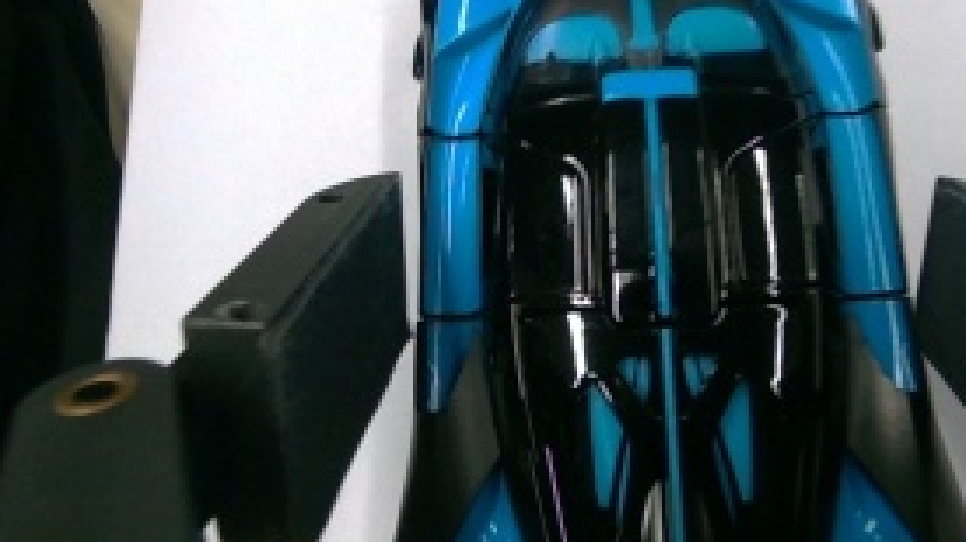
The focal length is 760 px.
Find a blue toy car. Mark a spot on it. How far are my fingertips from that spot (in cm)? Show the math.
Where the fingertips would meet: at (647, 208), depth ≈ 11.2 cm
Blue toy car: at (673, 435), depth ≈ 7.2 cm
Ahead = object depth - fingertip depth = 7.2 - 11.2 = -4.0 cm
Right of the fingertips ≈ -0.1 cm
Down from the fingertips ≈ 1.9 cm
Distance = sqrt(ahead^2 + right^2 + down^2) = sqrt((-4.0)^2 + (-0.1)^2 + 1.9^2) = 4.4 cm
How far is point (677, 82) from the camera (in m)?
0.080
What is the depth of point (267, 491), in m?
0.063
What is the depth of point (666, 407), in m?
0.072
